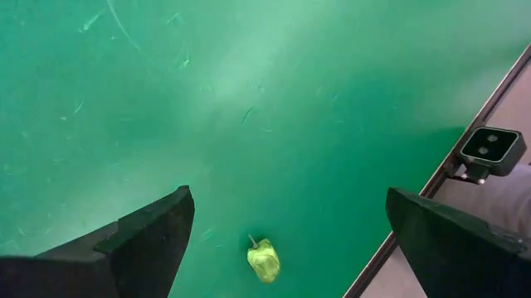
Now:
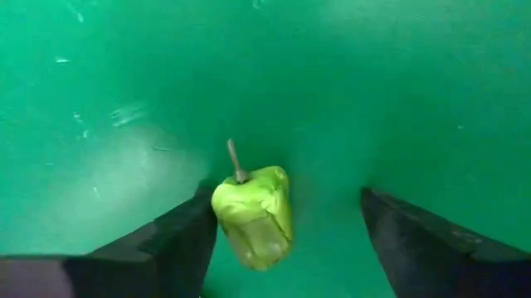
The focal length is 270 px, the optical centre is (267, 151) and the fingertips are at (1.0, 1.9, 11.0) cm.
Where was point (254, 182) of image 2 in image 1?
[261, 246]
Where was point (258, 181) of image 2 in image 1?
[262, 245]
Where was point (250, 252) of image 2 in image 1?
[266, 275]
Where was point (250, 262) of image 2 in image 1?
[265, 280]
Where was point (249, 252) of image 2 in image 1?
[265, 275]
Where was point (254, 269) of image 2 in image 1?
[266, 282]
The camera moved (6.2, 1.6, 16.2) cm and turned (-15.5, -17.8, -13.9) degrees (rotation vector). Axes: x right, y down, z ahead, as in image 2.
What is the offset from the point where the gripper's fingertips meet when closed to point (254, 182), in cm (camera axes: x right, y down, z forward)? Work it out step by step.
Match in image 1: (261, 246)
Lens distortion: small
Corrected for the turn = (261, 246) rotated by (15.5, 17.8, 13.9) degrees = (331, 177)
Disparity in x = 331 - 254 = 77 px
Pixels from centre = 331 - 267 = 64 px
Depth = (focal length * move right - pixels from centre * move ahead) / disparity = (270 * 6.2 - 64 * 16.2) / 77 = (1674 - 1036.8) / 77 = 637.2 / 77 = 8.3 cm
Right of the camera = (x - centre x) * depth / focal length = (254 - 267) * 8.3 / 270 = -0.4 cm
Down from the camera = (y - centre y) * depth / focal length = (182 - 151) * 8.3 / 270 = 1.0 cm
Offset = (right, down, depth) - fingertips = (-0.4, 1.0, 8.3) - (1.0, 1.9, 11.0) = (-1.4, -0.9, -2.7) cm
Between the fingers? no
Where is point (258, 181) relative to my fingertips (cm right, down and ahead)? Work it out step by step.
Match in image 1: (262, 245)
Lens distortion: small
Corrected for the turn = (262, 245) rotated by (15.5, 17.8, 13.9) degrees = (332, 177)
Disparity in x = 332 - 258 = 74 px
Pixels from centre = 332 - 267 = 65 px
Depth = (focal length * move right - pixels from centre * move ahead) / disparity = (270 * 6.2 - 65 * 16.2) / 74 = (1674 - 1053) / 74 = 621 / 74 = 8.4 cm
Right of the camera = (x - centre x) * depth / focal length = (258 - 267) * 8.4 / 270 = -0.3 cm
Down from the camera = (y - centre y) * depth / focal length = (181 - 151) * 8.4 / 270 = 0.9 cm
Offset = (right, down, depth) - fingertips = (-0.3, 0.9, 8.4) - (1.0, 1.9, 11.0) = (-1.3, -1.0, -2.6) cm
Between the fingers? maybe
